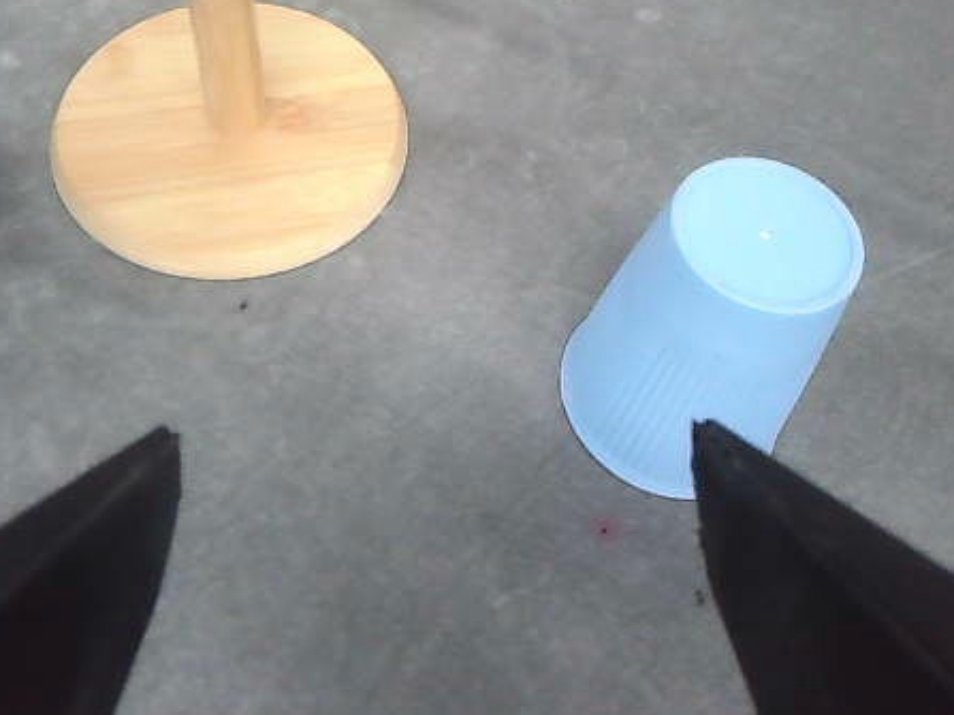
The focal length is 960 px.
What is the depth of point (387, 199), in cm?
41.1
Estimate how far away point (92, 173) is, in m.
0.40
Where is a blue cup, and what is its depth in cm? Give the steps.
Location: (713, 319)
Opposite edges: (625, 263), (801, 387)
Span in the image = √((801 - 625)² + (387 - 263)²) = 215 px
True span ≈ 6.7 cm
Depth = focal length × true span / span in the image = 960 × 6.7 / 215 = 29.9 cm
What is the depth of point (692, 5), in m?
0.50
